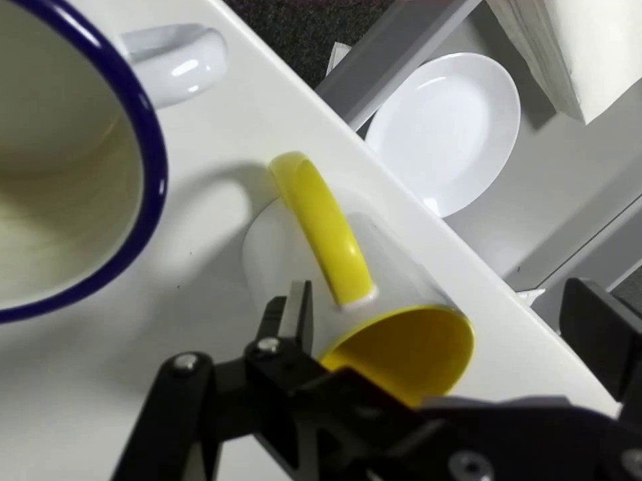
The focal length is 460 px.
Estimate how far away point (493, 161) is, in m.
0.527
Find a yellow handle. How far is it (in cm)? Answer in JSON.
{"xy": [304, 191], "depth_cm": 16.6}
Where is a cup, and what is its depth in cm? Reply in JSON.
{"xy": [393, 331], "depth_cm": 22.0}
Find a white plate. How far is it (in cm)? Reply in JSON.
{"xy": [441, 135], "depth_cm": 49.0}
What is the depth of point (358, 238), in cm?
19.7
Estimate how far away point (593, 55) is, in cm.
44.1
